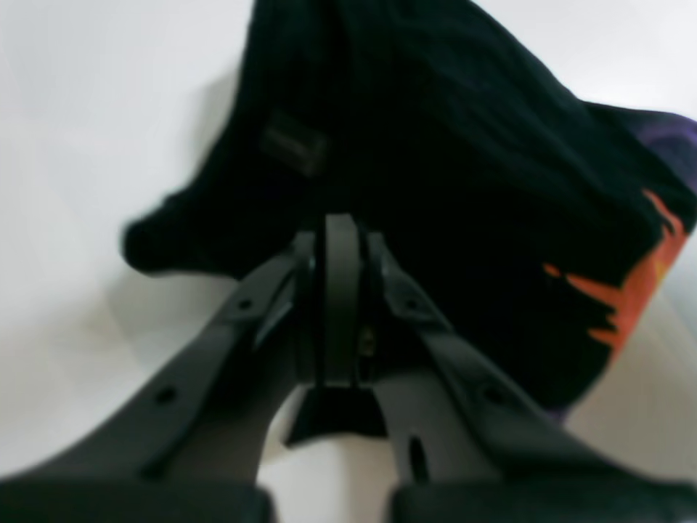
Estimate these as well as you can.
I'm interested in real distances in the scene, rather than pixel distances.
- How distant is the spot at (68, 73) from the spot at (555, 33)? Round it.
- 27 centimeters.
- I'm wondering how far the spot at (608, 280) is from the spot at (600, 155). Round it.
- 6 centimeters.
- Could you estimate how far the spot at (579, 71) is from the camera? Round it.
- 22 centimeters.
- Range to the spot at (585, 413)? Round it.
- 20 centimeters.
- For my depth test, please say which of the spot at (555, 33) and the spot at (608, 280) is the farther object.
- The spot at (555, 33).
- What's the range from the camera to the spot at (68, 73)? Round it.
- 21 centimeters.
